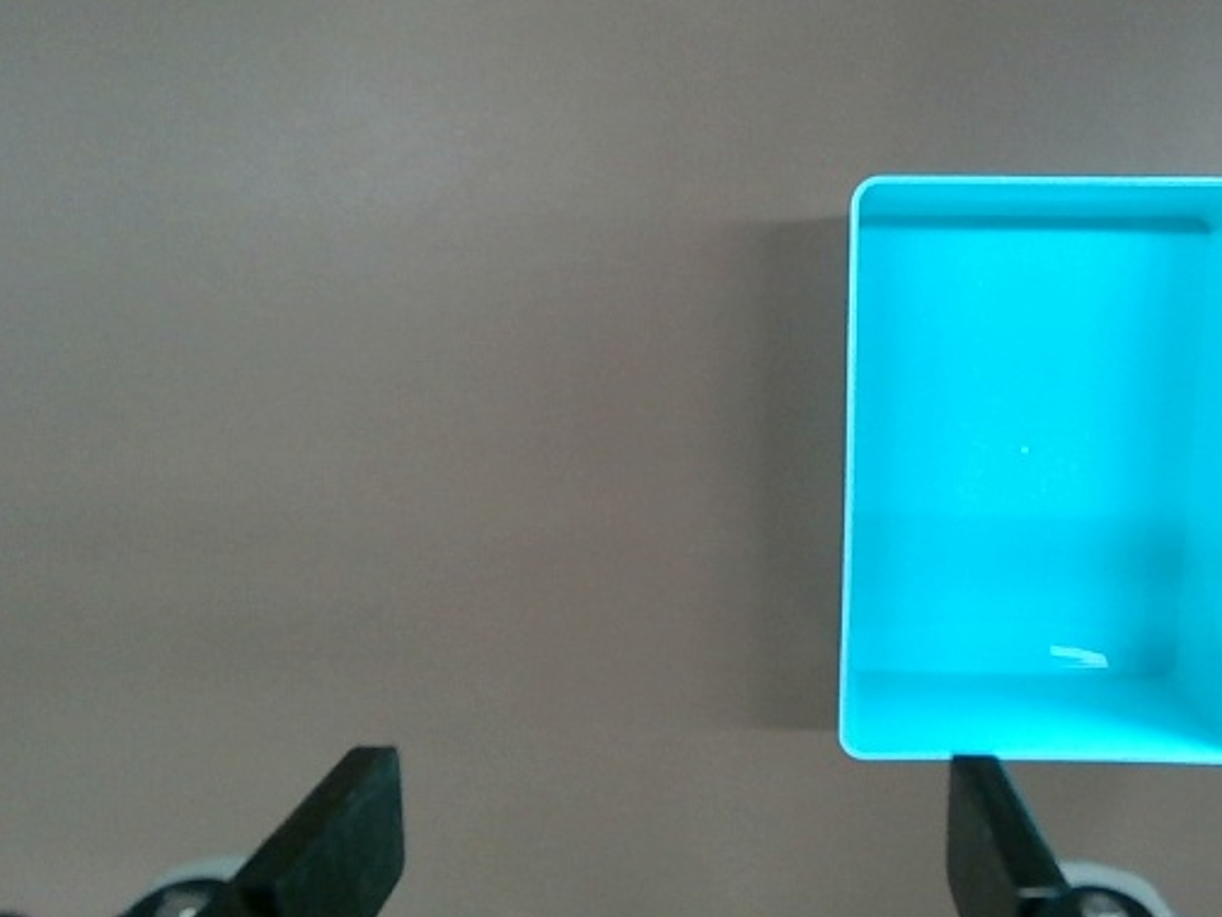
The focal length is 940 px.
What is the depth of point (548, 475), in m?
0.607
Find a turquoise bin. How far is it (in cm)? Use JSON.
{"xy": [1075, 349], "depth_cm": 58.9}
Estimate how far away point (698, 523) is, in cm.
60.9
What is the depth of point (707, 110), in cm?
57.4
